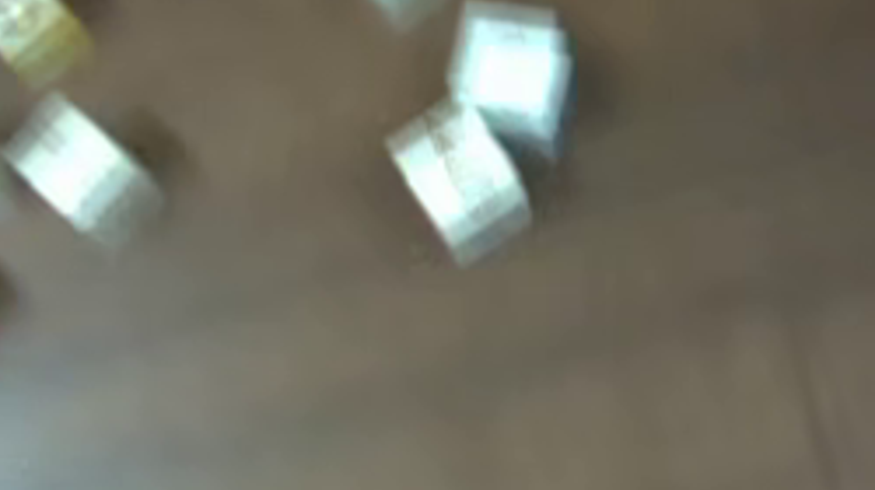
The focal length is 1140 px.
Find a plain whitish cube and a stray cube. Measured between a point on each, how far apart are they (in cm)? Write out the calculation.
Plain whitish cube: at (512, 57), depth ≈ 36.9 cm
Stray cube: at (456, 166), depth ≈ 36.6 cm
Offset in the image plane ≈ 4.0 cm
Depth offset = 36.9 - 36.6 = 0.3 cm
Straight-line distance = √(offset in the image plane² + depth offset²) = √(4.0² + 0.3²) = 4.0 cm
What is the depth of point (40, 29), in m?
0.433
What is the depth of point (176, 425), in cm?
40.3
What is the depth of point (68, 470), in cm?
41.0
